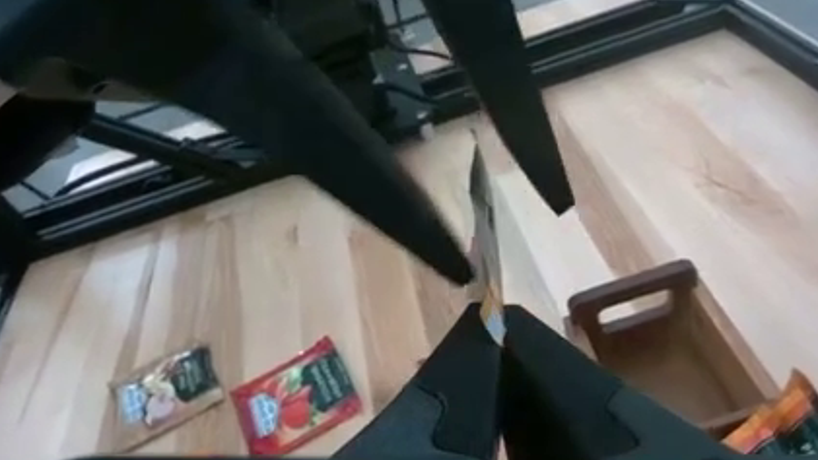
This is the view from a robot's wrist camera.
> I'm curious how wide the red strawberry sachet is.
Around 0.074 metres.
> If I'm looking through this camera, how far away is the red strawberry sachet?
Around 0.404 metres.
